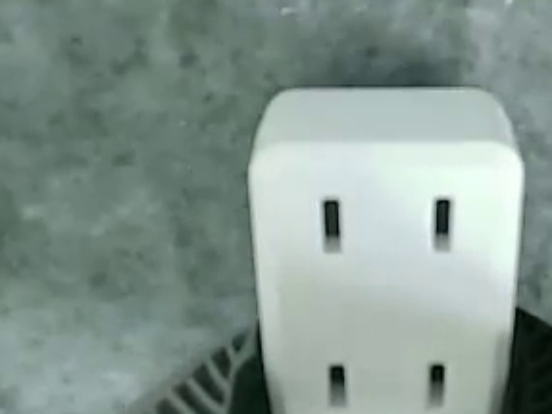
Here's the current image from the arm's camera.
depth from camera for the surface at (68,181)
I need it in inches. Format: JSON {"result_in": 4.6}
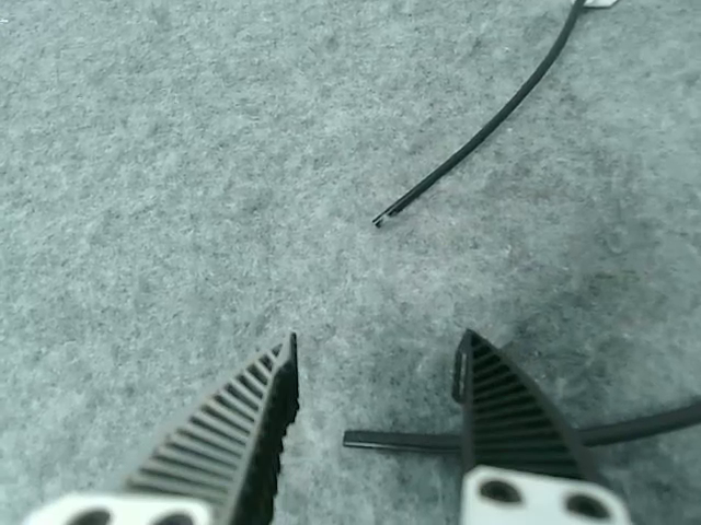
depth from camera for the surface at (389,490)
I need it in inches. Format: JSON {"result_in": 6.1}
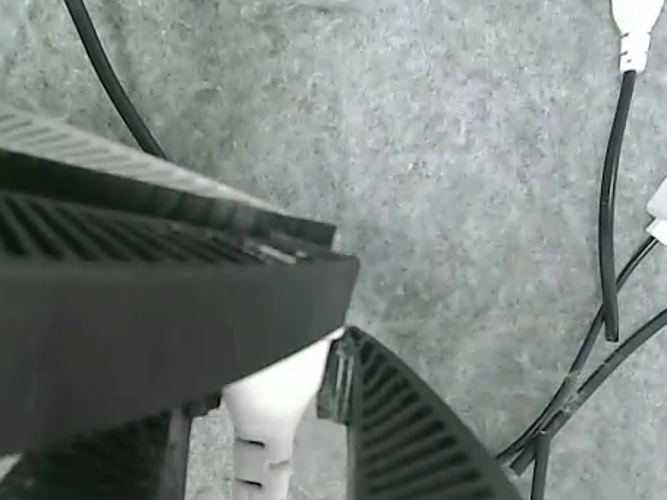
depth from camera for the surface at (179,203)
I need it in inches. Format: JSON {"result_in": 3.8}
